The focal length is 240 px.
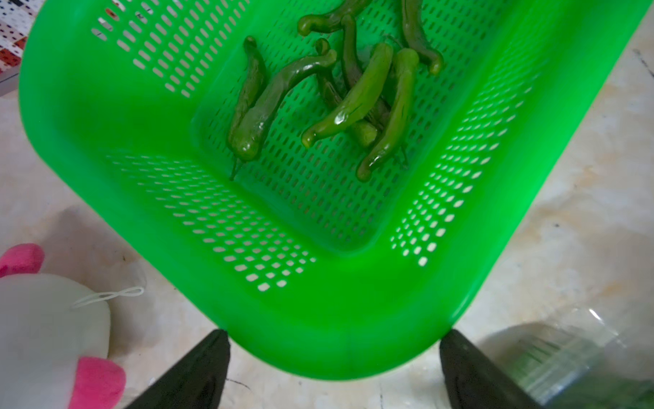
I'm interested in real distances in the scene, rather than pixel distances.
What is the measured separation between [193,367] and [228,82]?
208mm

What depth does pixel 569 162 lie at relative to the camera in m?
0.173

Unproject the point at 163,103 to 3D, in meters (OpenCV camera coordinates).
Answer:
(-0.131, -0.076, 0.195)

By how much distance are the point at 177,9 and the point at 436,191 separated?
221mm

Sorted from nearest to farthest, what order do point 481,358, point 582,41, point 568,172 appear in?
point 481,358 < point 582,41 < point 568,172

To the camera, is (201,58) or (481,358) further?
(201,58)

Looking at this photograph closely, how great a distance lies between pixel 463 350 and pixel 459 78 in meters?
0.178

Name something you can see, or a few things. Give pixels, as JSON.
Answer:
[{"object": "pink-and-white plush", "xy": [39, 328]}, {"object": "green basket", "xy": [320, 328]}]

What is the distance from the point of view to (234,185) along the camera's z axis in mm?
197

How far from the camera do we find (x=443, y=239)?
10.3cm

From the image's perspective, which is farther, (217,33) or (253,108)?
(217,33)

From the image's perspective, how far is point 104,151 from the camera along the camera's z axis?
14.9cm

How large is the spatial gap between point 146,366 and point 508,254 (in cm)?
29.8

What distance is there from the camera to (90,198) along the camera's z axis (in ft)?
0.382

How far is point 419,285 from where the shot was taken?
9.7 centimetres

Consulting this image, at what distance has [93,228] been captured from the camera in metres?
0.230

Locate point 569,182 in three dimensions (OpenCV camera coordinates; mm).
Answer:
(174, -15, 171)

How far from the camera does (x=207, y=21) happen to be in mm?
197
